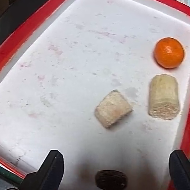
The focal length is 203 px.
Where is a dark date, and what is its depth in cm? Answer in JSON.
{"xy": [111, 180], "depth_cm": 15.5}
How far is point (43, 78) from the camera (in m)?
0.204
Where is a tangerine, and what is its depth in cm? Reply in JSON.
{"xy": [168, 52], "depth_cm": 21.7}
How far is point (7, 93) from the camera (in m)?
0.188
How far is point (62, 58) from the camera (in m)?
0.220
